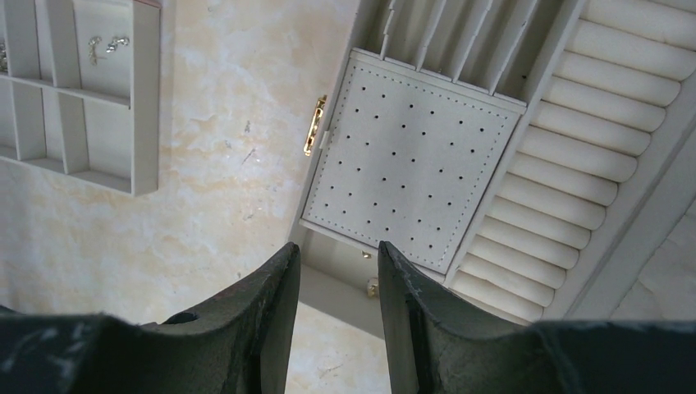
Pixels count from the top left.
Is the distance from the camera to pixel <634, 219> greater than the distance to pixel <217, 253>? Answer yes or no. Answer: no
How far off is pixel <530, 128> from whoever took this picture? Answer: approx. 186 millimeters
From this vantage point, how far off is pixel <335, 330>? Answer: approx. 337 millimeters
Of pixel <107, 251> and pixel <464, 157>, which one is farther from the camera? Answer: pixel <107, 251>
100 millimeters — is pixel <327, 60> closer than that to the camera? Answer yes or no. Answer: no
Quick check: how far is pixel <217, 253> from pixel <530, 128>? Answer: approx. 292 millimeters
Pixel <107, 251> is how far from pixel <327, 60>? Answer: approx. 318 millimeters
